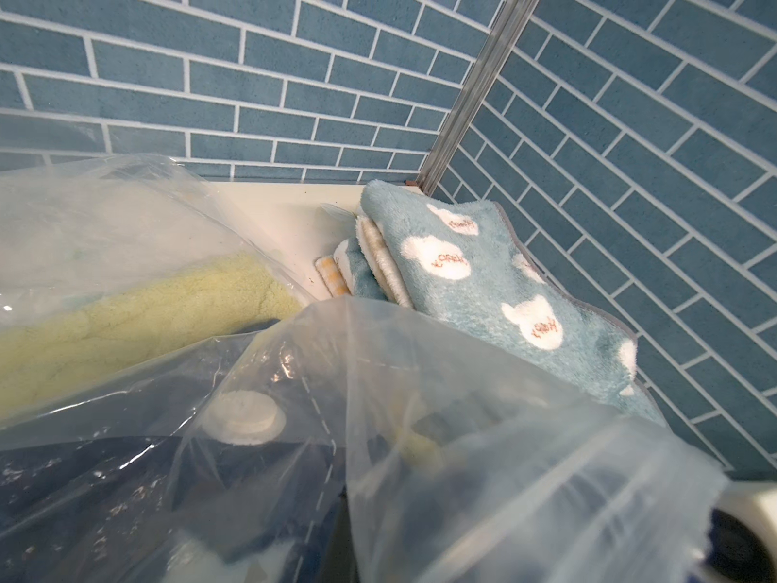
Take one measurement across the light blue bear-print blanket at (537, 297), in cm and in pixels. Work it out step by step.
True size ≈ 30.3 cm
Endpoints: (364, 210), (636, 347)
Size in the image = √((636 - 364)² + (347 - 210)²) = 305 px
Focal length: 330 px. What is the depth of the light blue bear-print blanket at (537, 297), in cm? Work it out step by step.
Depth = focal length · true size / size in the image = 330 · 30.3 / 305 = 32.8 cm
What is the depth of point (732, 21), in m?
0.364
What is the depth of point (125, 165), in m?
0.393
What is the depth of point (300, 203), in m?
0.495
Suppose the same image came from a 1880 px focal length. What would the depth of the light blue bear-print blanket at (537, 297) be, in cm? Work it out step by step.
Depth = focal length · true size / size in the image = 1880 · 30.3 / 305 = 186.8 cm
